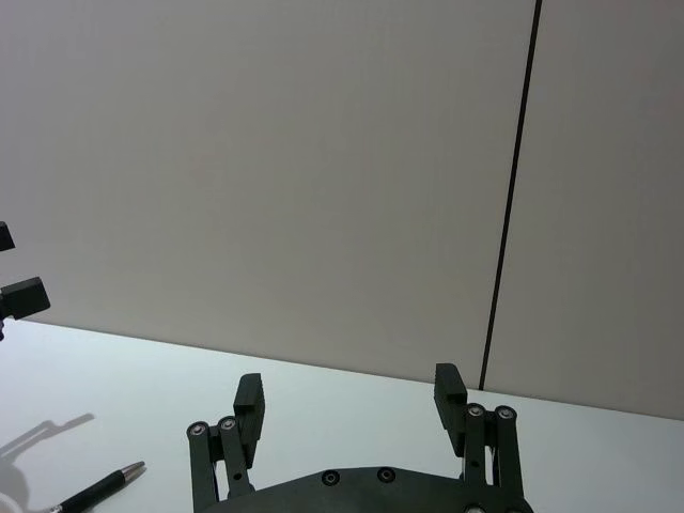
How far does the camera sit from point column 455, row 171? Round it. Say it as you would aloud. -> Fourteen inches
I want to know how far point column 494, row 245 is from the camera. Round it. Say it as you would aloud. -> Fourteen inches
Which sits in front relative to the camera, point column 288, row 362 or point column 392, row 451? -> Point column 392, row 451
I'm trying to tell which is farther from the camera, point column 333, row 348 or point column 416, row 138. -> Point column 333, row 348
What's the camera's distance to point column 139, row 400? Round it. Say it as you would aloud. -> Sixteen inches
